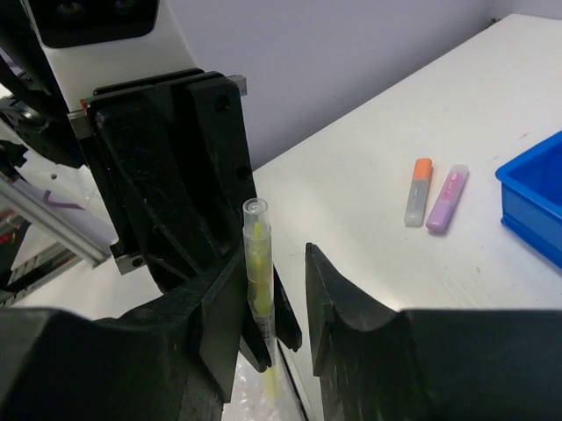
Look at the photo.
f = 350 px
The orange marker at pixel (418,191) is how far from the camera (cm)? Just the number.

48.3

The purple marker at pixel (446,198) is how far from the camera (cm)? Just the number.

45.2

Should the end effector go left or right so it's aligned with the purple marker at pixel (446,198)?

right

